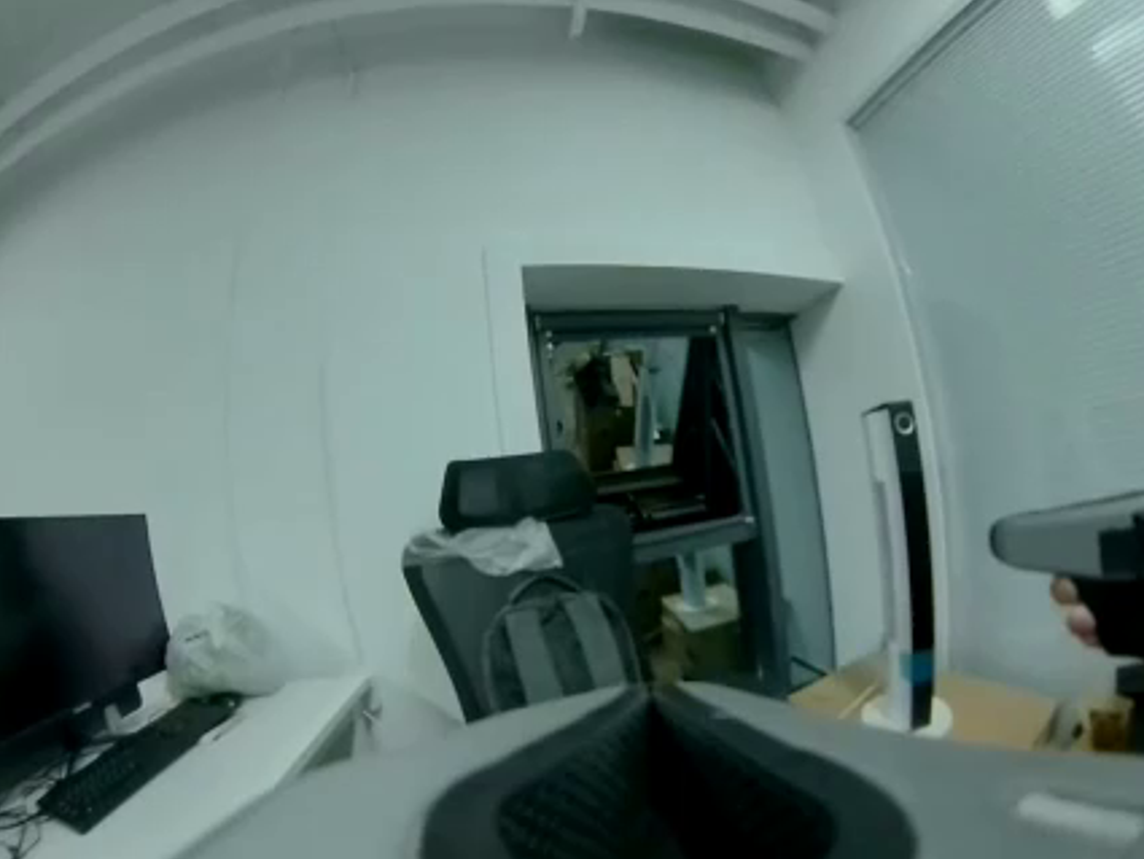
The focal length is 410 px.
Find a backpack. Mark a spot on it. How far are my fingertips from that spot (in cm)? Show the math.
Where the fingertips would meet: at (658, 674), depth ≈ 11.0 cm
Backpack: at (555, 639), depth ≈ 70.7 cm
Ahead = object depth - fingertip depth = 70.7 - 11.0 = 59.7 cm
Right of the fingertips ≈ -14.4 cm
Down from the fingertips ≈ 22.3 cm
Total distance = √(ahead² + right² + down²) = √(59.7² + (-14.4)² + 22.3²) = 65.3 cm
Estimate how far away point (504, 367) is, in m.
0.99
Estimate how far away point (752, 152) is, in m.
1.26
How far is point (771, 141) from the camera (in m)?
1.30
